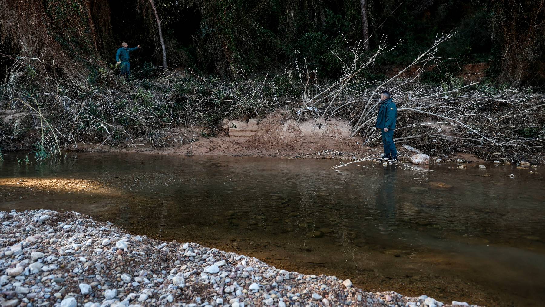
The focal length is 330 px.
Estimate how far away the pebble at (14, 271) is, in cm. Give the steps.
Endpoints: (6, 273), (23, 267)
True size ≈ 12.9 cm
Size in the image = √((23 − 6)² + (273 − 267)²) = 18 px
Distance from the camera = focal length × true size ÷ size in the image = 330 × 12.9 ÷ 18 = 236.5 cm
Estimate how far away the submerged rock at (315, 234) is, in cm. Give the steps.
Endpoints: (306, 234), (323, 234)
True size ≈ 18.0 cm
Size in the image = 323 − 306 = 17 px
Distance from the camera = focal length × true size ÷ size in the image = 330 × 18.0 ÷ 17 = 349.4 cm
